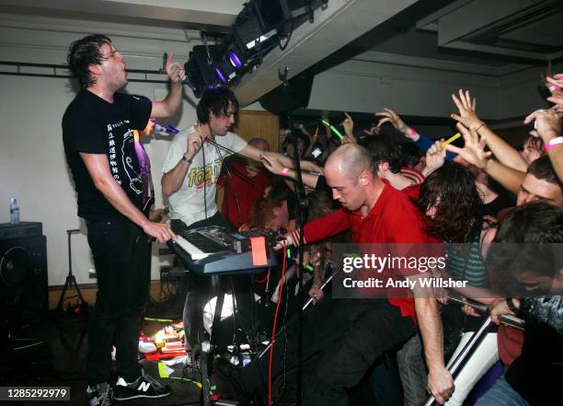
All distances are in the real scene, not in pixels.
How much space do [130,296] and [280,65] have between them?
221cm

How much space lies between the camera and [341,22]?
8.15 feet

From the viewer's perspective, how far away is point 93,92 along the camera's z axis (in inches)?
86.8

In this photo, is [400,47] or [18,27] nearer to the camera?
[18,27]

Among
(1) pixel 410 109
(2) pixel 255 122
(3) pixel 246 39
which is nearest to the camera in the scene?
(3) pixel 246 39

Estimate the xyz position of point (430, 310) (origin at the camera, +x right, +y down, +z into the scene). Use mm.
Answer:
(612, 440, 1622)

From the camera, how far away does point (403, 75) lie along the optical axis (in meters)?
6.60

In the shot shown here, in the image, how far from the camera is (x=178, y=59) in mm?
5109

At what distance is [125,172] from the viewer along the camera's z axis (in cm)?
228

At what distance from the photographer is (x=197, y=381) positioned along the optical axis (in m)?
2.79

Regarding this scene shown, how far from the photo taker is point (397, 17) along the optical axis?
14.5ft

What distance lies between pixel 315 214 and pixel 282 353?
1.05m

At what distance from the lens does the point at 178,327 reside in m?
3.97

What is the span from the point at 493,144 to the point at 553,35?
335cm

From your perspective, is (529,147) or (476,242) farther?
(529,147)

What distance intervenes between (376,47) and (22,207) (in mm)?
5095

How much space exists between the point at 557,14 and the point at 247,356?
4364 mm

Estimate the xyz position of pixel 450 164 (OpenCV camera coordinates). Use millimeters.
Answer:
(900, -206, 2113)

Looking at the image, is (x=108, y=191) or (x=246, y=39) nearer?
(x=108, y=191)

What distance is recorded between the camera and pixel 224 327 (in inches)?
112

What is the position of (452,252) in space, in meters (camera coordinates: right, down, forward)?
(0.86, 0.25, 2.01)

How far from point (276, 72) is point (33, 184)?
10.8 ft

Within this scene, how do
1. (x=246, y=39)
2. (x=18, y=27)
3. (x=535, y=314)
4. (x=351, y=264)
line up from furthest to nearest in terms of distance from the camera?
(x=18, y=27)
(x=246, y=39)
(x=351, y=264)
(x=535, y=314)
